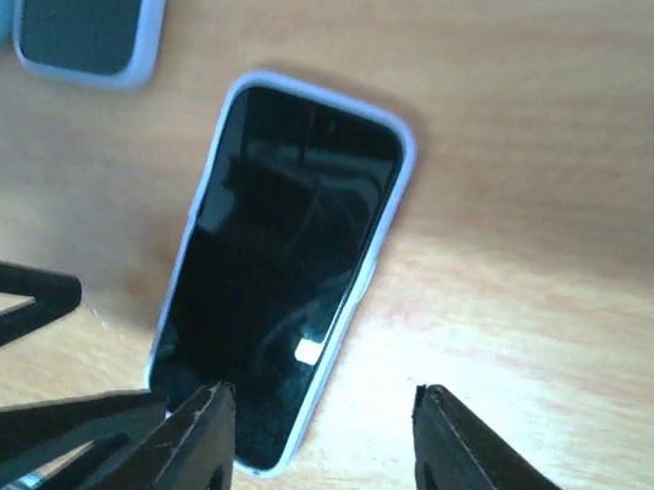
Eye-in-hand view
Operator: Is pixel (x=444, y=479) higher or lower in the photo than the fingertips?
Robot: lower
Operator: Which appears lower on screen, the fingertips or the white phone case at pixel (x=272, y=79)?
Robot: the fingertips
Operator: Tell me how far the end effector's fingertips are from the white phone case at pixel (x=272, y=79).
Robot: 128 millimeters
